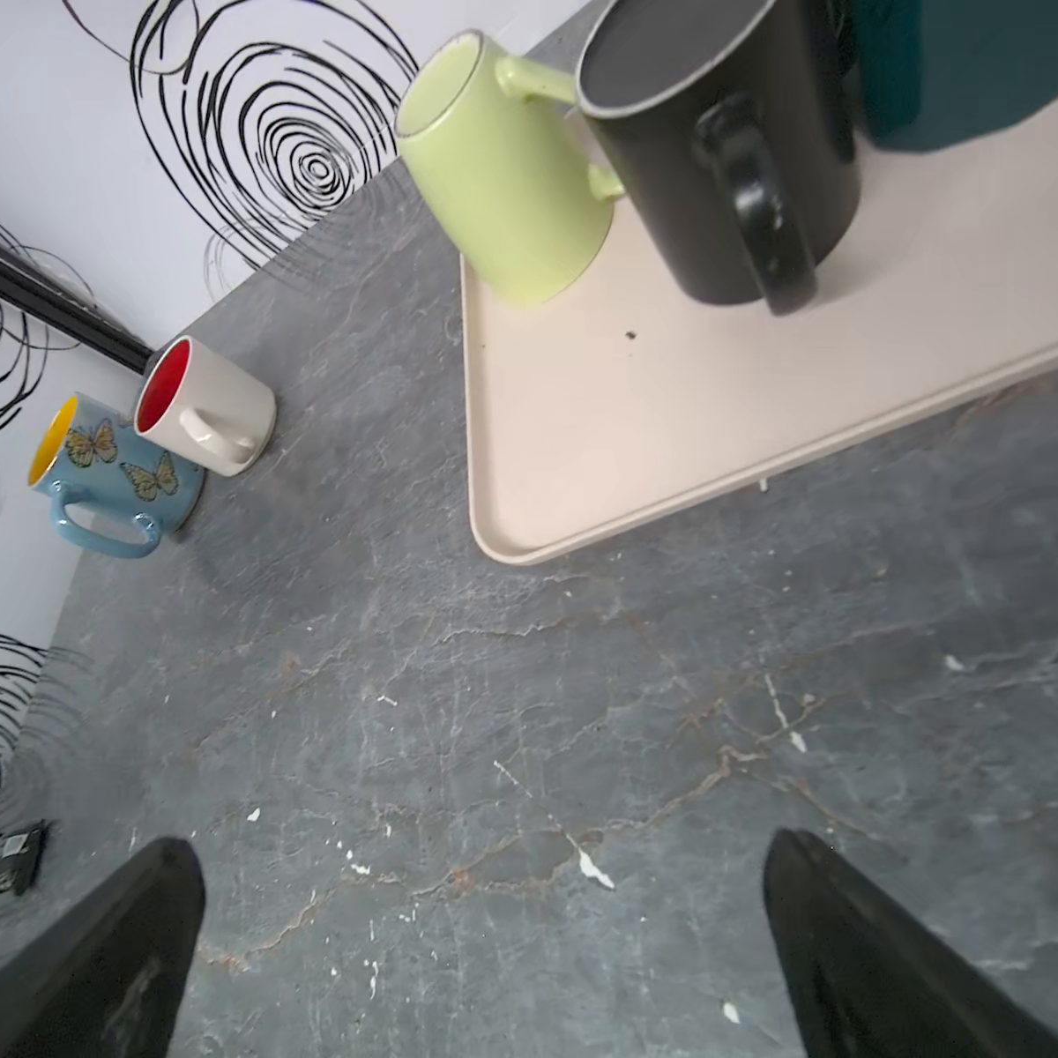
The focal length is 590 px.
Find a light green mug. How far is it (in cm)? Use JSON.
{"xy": [513, 189], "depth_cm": 28.8}
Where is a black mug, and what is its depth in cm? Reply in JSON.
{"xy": [707, 82], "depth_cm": 18.1}
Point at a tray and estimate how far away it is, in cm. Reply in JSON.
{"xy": [1031, 244], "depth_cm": 19.4}
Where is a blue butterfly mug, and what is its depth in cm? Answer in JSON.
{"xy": [102, 468], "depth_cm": 49.4}
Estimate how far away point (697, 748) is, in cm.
20.9
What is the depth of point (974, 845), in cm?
15.8
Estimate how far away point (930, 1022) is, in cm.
6.2
